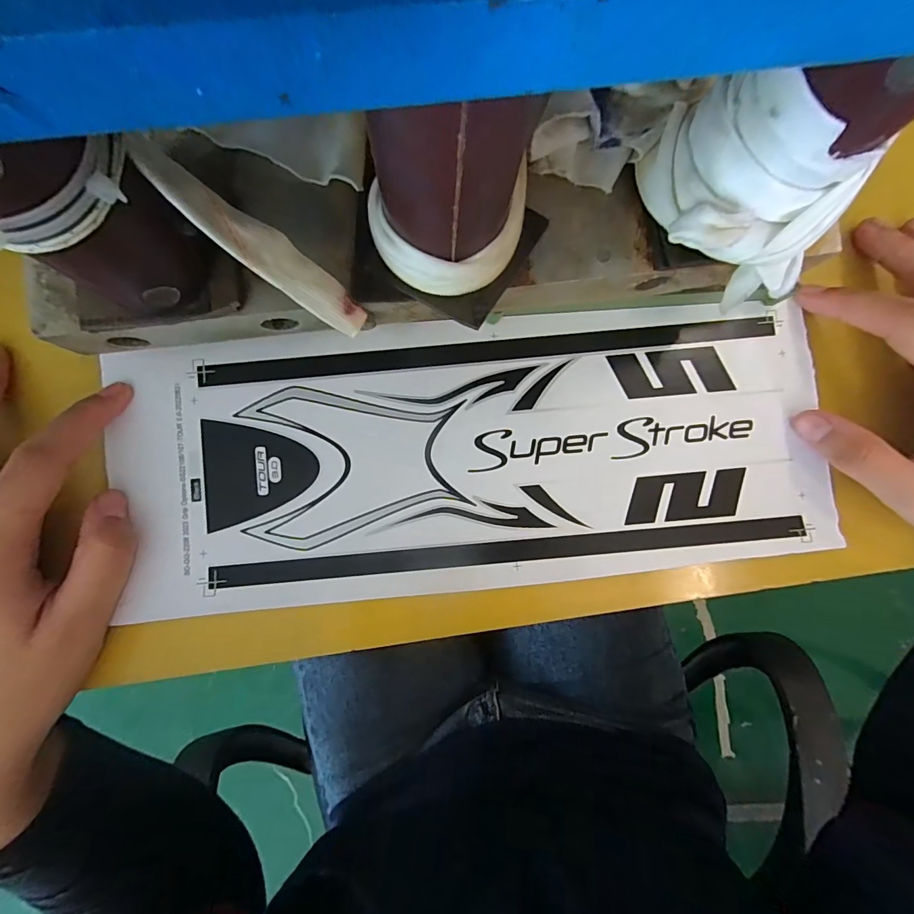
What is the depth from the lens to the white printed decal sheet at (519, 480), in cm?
20.0
